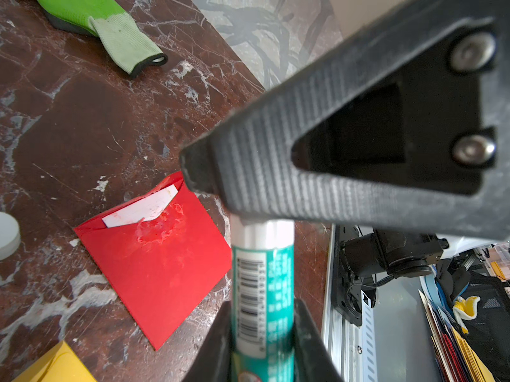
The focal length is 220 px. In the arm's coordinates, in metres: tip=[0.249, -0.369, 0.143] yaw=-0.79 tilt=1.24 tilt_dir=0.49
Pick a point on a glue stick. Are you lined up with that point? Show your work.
Glue stick: at (264, 298)
Where the gripper would land if lowered vertically: (161, 337)
Gap right in the picture ≈ -0.023 m (measured in the arm's xy plane; from this camera angle, the point appears right of the landing spot)
Gap up in the picture ≈ -0.004 m
Picture right, in the arm's axes = (cos(yaw), sin(yaw)) = (cos(-0.79), sin(-0.79)) = (0.704, -0.710)
Picture up, in the arm's axes = (-sin(yaw), cos(yaw)) = (0.710, 0.704)
Move = gap right × picture right + gap up × picture up = -0.023 × (0.704, -0.710) + (-0.004) × (0.710, 0.704) = (-0.019, 0.014) m
New position = tip + move = (0.249, -0.369) + (-0.019, 0.014) = (0.230, -0.355) m
Length of the move = √((-0.019)² + 0.014²) = 0.024 m
Lined up (within 0.02 m)? 0.024 ≥ 0.02, so no
